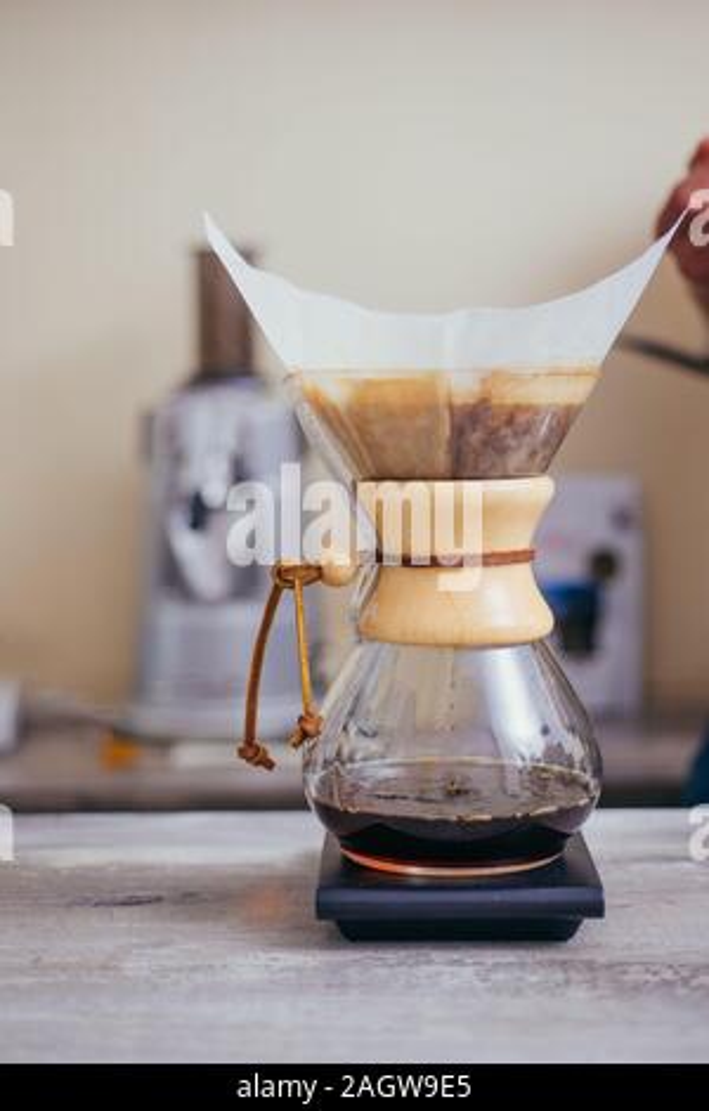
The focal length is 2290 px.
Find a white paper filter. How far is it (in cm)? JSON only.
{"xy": [438, 334], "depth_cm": 96.7}
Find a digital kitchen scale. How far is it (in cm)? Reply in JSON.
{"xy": [459, 901], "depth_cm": 96.6}
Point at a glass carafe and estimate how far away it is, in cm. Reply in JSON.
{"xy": [452, 757], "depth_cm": 99.8}
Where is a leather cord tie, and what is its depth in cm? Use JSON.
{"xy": [310, 712], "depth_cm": 100.2}
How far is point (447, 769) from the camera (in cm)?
100.0
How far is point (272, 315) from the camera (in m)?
1.003
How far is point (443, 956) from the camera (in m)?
0.962
